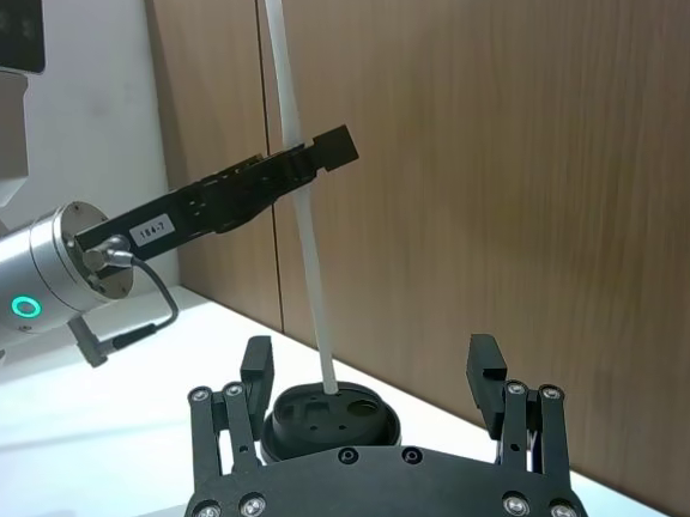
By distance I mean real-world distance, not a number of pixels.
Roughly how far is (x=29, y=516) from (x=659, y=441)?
48.7 cm

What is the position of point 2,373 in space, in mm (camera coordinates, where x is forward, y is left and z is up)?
(622, 457, -155)

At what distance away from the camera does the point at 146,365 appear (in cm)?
62.2

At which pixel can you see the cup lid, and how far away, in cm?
(328, 412), 29.9 cm

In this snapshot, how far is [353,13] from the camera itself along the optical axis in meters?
0.456

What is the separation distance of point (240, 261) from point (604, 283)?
1.767ft

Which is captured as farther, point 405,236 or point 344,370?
point 344,370

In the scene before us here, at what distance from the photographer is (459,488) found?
109mm

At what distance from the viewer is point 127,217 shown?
223 millimetres

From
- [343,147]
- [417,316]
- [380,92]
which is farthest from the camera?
[417,316]

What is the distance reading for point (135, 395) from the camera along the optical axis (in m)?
0.552

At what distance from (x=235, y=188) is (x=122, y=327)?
2.129ft

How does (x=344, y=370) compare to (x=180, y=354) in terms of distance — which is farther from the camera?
(x=180, y=354)

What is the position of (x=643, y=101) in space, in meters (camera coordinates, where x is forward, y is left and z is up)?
(0.293, -0.188, 0.099)

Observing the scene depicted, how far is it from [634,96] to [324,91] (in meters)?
0.311

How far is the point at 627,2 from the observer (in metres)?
0.287

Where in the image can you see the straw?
(298, 204)

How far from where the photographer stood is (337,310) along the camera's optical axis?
0.584 m

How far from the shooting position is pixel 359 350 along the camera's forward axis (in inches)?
22.37
